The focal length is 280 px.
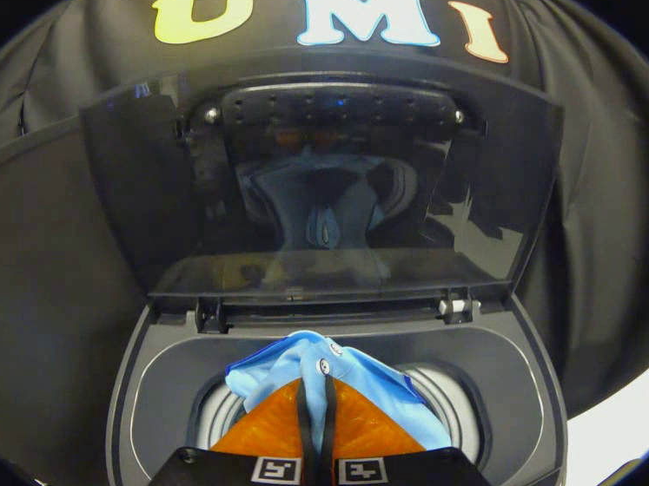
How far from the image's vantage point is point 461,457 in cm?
5.1

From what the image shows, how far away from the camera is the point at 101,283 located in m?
0.199

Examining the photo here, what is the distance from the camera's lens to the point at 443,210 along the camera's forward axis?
198 mm

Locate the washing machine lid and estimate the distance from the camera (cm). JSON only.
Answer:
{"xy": [315, 197], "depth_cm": 19.1}

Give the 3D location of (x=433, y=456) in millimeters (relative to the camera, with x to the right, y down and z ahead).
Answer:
(33, 70, 55)

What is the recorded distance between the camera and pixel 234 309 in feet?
0.775

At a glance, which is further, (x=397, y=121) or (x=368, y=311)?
(x=368, y=311)

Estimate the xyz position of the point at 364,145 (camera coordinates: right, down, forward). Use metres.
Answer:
(0.025, -0.071, 0.167)

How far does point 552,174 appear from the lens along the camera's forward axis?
17.4cm

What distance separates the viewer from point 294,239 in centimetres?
21.1

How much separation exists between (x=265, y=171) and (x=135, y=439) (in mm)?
247

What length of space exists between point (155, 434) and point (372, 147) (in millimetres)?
292

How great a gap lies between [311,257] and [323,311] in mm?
58

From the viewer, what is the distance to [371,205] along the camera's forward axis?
195mm

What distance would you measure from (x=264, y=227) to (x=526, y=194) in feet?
0.697

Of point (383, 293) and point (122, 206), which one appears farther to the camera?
point (383, 293)

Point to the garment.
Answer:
[315, 371]

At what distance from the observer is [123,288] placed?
23.0cm

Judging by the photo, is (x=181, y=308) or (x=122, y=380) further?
(x=181, y=308)
